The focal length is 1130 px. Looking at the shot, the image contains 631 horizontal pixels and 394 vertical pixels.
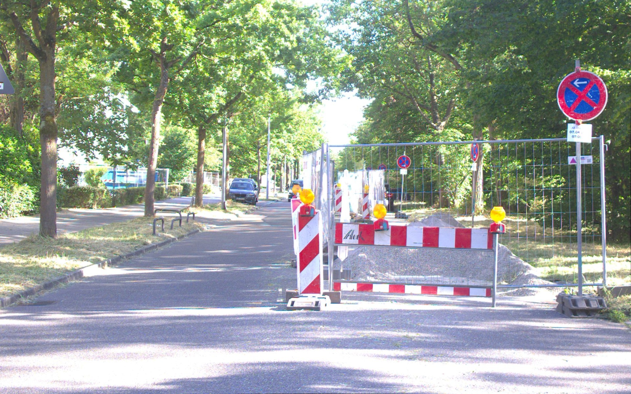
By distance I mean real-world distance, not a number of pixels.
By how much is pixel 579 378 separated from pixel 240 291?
312 inches

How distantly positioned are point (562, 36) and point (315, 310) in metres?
10.2

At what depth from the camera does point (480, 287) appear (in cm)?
1690

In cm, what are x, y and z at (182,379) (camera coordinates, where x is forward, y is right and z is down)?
(881, -102, 145)

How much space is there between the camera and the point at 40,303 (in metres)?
15.0

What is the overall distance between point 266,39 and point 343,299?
25.3 metres

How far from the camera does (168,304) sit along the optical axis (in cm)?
1445

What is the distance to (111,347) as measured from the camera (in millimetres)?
10615

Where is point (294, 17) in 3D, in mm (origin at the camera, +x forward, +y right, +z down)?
(38471, -635, -5969)

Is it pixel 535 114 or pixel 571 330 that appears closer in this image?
pixel 571 330

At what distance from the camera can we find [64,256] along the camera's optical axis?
20758mm

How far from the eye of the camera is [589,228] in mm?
27323

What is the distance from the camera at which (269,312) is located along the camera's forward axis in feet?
43.8

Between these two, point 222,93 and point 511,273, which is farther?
point 222,93

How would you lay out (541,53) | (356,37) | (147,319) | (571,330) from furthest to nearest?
(356,37)
(541,53)
(147,319)
(571,330)

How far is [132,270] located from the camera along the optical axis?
803 inches

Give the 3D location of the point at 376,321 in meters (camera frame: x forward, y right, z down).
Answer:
(12.39, 0.69, 1.41)

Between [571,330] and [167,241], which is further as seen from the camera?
[167,241]

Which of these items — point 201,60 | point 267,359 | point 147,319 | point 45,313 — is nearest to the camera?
point 267,359

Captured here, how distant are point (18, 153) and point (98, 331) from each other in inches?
1075

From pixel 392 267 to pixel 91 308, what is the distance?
20.2 ft

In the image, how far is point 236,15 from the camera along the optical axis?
34970 millimetres

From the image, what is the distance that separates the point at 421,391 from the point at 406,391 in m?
0.14
